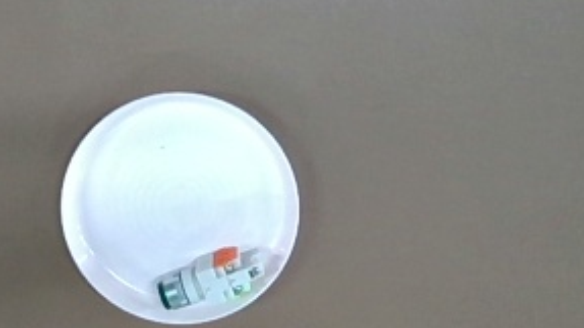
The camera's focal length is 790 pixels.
The plate is approximately 7.2 inches in width.
Relative to the camera, the plate sits at a depth of 24.4 inches.
